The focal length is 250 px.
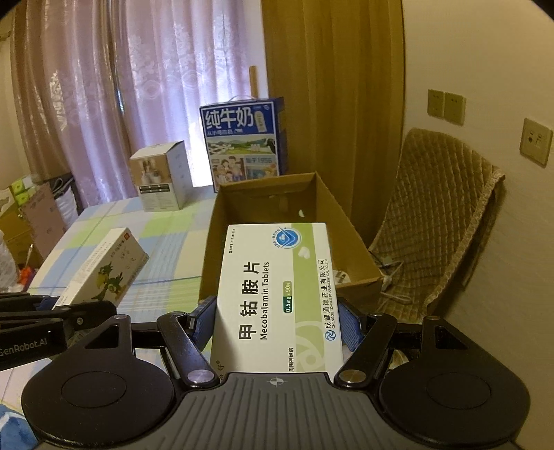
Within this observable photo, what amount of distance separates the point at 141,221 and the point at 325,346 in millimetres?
723

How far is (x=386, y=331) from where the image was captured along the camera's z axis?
0.265 feet

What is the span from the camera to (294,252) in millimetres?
151

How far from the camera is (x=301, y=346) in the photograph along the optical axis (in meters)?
0.116

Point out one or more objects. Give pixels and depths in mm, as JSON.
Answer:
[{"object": "cardboard box", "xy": [277, 204], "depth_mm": 567}, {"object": "quilted beige chair", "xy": [436, 222], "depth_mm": 655}]

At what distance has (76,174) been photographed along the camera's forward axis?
55.34 inches

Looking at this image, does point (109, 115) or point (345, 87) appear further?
point (109, 115)

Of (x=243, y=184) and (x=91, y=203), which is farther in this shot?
(x=91, y=203)

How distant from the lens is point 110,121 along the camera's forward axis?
127.8cm

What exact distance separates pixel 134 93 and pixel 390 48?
1396 mm

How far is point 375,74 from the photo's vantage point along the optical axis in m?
0.709

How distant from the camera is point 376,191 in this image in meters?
0.985

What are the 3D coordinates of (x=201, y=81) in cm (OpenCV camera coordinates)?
(-44.4, -95.3, 130.3)

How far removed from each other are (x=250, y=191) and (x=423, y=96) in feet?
2.200

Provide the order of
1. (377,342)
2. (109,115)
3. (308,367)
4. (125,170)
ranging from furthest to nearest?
(125,170) → (109,115) → (308,367) → (377,342)

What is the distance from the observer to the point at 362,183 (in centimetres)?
95.0

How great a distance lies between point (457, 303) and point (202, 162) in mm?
1542

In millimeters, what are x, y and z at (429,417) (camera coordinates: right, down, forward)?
(33, 38, 38)
